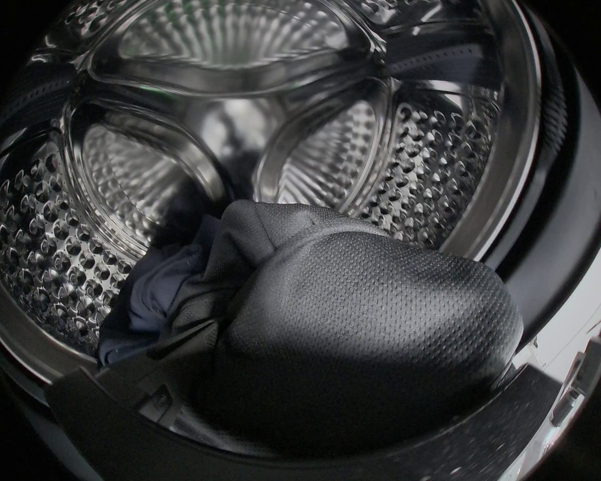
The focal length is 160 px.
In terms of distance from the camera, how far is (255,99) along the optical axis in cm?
13.3

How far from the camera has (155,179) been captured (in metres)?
0.156

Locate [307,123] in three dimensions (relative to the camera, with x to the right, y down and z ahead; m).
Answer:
(0.009, -0.139, 0.169)

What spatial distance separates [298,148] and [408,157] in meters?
0.184

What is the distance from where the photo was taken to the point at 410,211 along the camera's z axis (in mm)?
231

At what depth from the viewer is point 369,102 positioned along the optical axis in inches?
7.90

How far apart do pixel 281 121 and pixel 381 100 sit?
0.634 feet

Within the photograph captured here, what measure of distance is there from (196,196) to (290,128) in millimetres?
145

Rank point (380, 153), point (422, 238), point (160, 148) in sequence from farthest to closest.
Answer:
point (380, 153) > point (422, 238) > point (160, 148)

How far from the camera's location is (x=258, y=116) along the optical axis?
14.7 cm

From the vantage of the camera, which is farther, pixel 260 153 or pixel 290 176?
pixel 290 176

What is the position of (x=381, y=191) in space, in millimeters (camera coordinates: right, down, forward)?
(152, -91, 277)

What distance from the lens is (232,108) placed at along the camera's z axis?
133 millimetres

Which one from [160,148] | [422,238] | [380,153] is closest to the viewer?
[160,148]

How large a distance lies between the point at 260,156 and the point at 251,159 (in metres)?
0.012

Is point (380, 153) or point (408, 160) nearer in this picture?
point (408, 160)

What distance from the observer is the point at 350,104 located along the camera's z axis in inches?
7.24

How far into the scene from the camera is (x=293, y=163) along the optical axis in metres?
0.198

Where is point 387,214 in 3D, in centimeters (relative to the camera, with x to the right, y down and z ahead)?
(15.8, -4.7, 26.8)

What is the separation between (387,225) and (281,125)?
0.763 feet

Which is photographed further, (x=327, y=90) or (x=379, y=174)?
(x=379, y=174)

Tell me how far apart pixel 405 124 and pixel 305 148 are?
18.1cm

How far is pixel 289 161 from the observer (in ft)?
0.632
